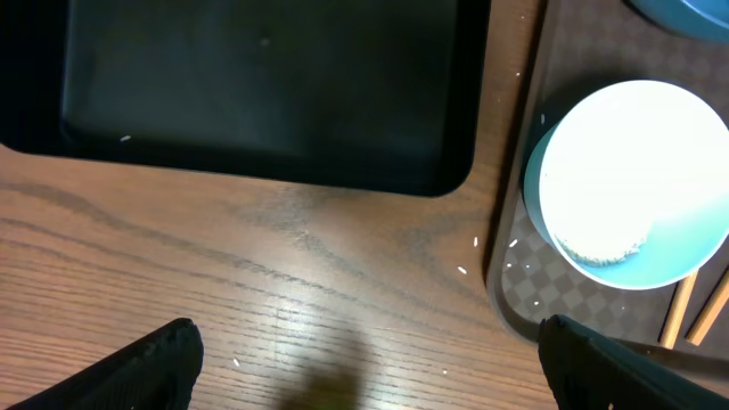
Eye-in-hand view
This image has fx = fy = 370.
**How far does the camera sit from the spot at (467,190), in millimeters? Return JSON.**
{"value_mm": 256}

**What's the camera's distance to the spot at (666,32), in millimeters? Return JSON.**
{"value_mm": 254}

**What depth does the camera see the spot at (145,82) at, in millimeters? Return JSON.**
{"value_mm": 239}

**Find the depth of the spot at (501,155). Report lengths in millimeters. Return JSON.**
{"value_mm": 255}

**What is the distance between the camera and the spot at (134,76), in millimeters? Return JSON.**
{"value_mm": 238}

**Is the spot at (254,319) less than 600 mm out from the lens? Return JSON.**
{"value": true}

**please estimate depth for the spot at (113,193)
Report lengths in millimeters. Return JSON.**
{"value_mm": 244}

